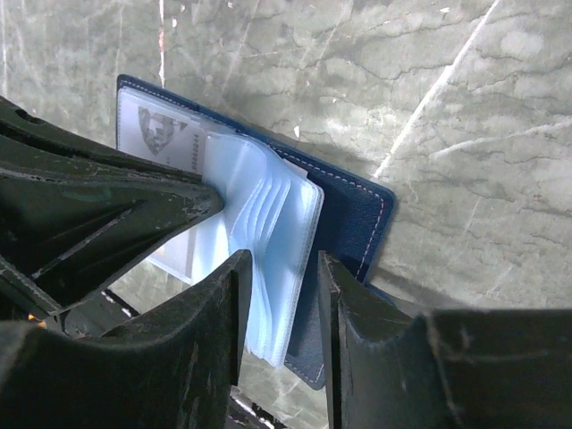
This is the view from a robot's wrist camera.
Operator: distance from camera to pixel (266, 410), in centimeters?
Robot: 22.3
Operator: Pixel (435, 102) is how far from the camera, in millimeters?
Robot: 120
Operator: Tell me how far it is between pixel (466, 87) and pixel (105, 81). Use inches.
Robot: 7.7
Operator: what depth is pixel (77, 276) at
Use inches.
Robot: 6.4
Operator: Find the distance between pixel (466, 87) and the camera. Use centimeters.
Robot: 11.4
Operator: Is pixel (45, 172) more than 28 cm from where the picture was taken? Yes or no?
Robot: No
